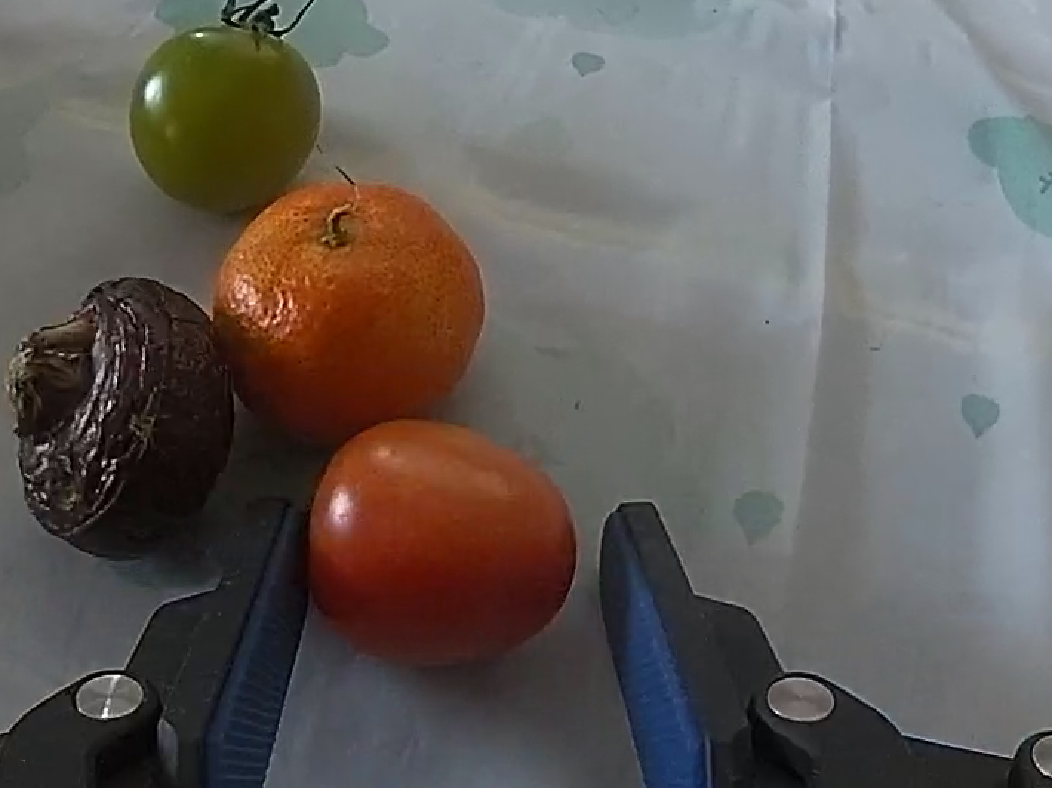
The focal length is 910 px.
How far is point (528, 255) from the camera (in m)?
0.17
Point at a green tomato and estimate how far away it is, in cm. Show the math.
Location: (227, 102)
Edges: (194, 206), (254, 26)
Apparent span = sqrt((254 - 194)**2 + (206 - 26)**2) = 190 px
Actual span ~ 3.5 cm
Depth = focal length * actual span / apparent span = 910 * 3.5 / 190 = 16.8 cm
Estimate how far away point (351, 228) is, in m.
0.13
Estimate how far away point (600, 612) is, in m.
0.12
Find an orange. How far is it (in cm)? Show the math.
Location: (351, 304)
Edges: (221, 346), (476, 264)
Apparent span = sqrt((476 - 221)**2 + (346 - 264)**2) = 268 px
Actual span ~ 3.9 cm
Depth = focal length * actual span / apparent span = 910 * 3.9 / 268 = 13.2 cm
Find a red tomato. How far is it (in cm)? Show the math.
Location: (442, 551)
Edges: (310, 542), (574, 542)
Apparent span = 574 - 310 = 264 px
Actual span ~ 3.2 cm
Depth = focal length * actual span / apparent span = 910 * 3.2 / 264 = 11.0 cm
